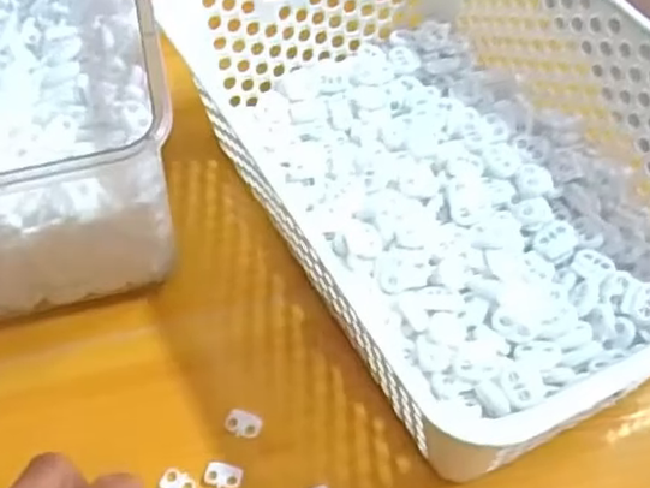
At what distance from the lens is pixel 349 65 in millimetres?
522

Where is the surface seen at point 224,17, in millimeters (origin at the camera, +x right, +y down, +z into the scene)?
(-59, -133, 472)

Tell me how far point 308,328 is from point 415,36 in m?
0.212

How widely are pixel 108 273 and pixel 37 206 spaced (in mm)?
65

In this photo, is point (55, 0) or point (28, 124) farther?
point (55, 0)

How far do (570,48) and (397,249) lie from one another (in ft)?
0.488

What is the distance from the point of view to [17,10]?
0.513m

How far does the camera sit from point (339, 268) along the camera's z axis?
432 mm

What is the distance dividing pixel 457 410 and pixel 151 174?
0.618 ft

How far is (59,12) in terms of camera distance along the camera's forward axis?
1.604 feet

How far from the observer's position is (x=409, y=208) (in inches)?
17.44

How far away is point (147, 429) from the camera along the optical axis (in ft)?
1.364

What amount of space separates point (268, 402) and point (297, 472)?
41 mm

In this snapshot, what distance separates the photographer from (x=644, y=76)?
0.410 meters

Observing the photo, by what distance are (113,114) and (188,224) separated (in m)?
0.091

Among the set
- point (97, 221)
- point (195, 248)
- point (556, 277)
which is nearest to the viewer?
point (97, 221)

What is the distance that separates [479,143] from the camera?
1.528ft

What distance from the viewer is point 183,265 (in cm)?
47.6

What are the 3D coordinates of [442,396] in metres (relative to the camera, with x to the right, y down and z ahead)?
(0.058, 0.075, 0.399)

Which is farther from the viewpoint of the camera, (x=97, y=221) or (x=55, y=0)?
(x=55, y=0)

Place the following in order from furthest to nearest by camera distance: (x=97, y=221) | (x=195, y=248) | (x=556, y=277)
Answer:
(x=195, y=248) > (x=556, y=277) > (x=97, y=221)

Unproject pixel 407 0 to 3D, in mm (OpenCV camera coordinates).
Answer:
(54, -159, 529)

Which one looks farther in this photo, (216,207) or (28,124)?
(216,207)
